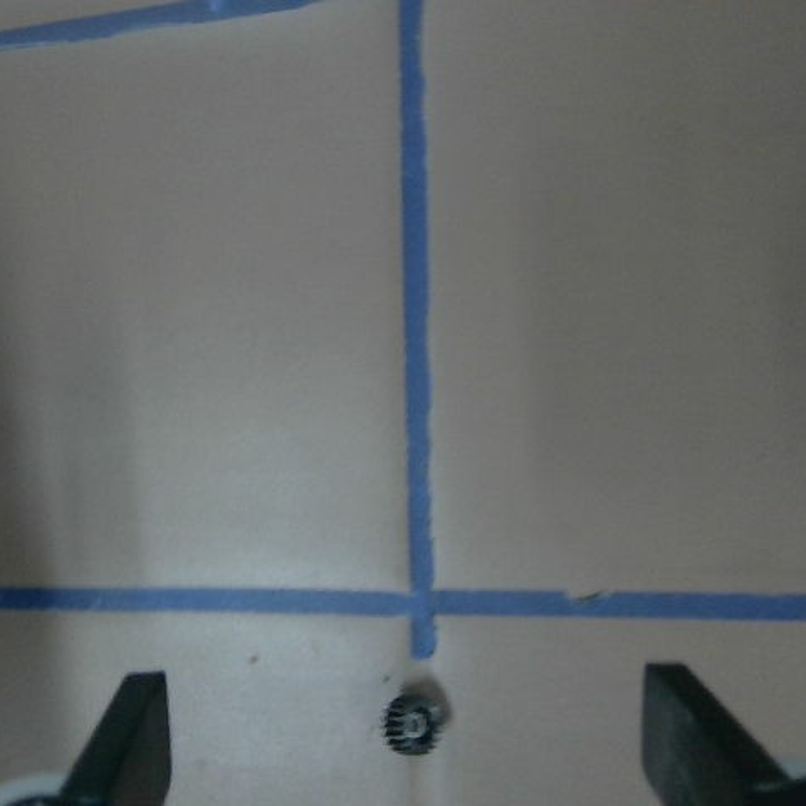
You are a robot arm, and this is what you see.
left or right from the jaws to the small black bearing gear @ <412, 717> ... right
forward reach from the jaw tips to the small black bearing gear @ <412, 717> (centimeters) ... 14.0
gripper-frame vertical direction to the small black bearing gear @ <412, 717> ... down
